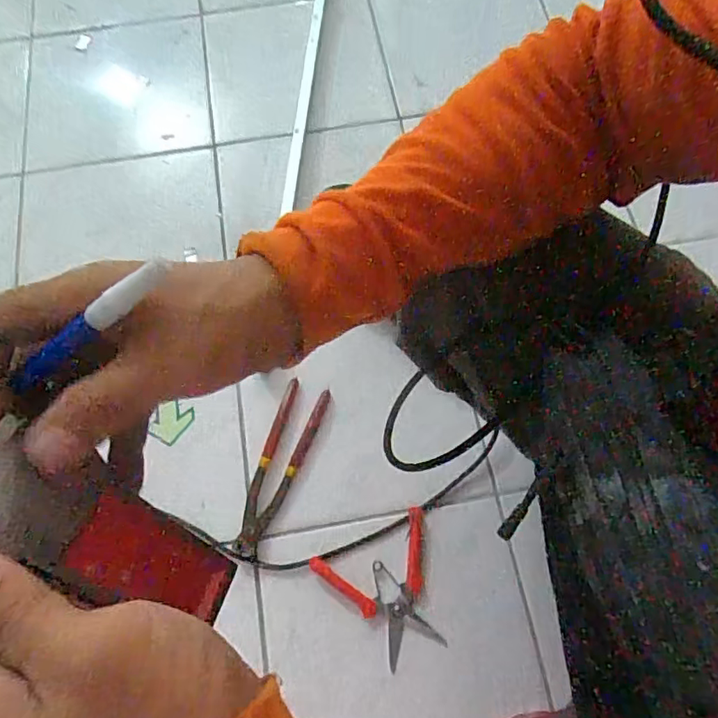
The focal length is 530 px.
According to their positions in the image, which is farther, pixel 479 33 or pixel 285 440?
pixel 479 33

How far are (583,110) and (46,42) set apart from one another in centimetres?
97.5

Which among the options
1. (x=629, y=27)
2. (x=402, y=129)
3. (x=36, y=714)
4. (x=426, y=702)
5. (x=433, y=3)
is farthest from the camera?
(x=402, y=129)

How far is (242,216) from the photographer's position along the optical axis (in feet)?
3.294

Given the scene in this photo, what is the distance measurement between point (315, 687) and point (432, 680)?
13.3 centimetres

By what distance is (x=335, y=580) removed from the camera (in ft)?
2.006

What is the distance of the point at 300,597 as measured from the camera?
63.2cm

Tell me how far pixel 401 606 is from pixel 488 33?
0.803m

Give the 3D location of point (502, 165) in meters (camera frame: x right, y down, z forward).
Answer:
(0.081, -0.109, 0.300)

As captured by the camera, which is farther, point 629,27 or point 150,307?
point 629,27

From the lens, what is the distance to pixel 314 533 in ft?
2.082

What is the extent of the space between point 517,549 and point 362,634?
20.9cm

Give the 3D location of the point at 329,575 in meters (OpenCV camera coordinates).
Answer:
(-0.034, 0.249, 0.612)

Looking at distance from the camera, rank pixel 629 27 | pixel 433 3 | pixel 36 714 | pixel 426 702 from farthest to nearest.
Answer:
pixel 433 3, pixel 426 702, pixel 629 27, pixel 36 714

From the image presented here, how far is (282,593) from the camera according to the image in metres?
0.631

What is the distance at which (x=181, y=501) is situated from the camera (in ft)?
2.095

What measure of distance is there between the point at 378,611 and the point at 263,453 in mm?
227

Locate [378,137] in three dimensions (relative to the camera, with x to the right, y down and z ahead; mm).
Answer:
(32, -375, 898)

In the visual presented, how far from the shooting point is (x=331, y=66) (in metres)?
0.795

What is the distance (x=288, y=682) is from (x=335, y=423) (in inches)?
11.67

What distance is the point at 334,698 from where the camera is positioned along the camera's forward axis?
0.593 m

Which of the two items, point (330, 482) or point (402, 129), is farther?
point (402, 129)

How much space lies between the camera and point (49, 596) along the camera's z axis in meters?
0.175
